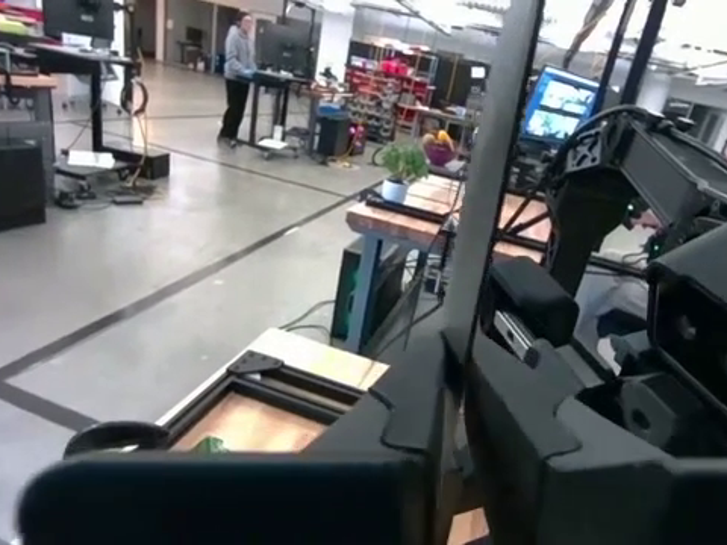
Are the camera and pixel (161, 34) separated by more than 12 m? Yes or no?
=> No.
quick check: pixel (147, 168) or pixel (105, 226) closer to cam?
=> Pixel (105, 226).
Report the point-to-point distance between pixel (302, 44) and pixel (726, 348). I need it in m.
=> Approximately 5.49 m.
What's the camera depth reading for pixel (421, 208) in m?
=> Approximately 1.79 m.
